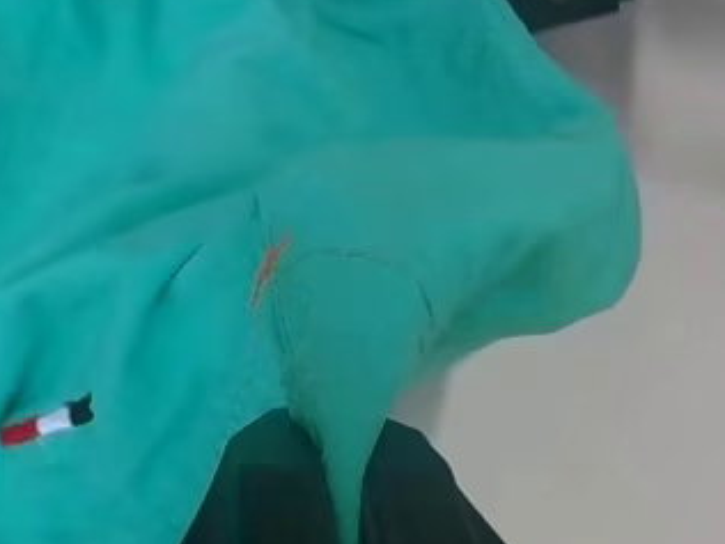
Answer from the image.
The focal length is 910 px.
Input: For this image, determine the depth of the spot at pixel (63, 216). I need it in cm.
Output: 20.2
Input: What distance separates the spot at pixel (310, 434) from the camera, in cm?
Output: 7.8
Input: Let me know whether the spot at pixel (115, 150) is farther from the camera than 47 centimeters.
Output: no
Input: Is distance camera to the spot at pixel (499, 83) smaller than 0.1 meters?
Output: no
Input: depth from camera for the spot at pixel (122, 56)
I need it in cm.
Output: 23.9
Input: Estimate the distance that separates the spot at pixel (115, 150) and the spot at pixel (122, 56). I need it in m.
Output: 0.034
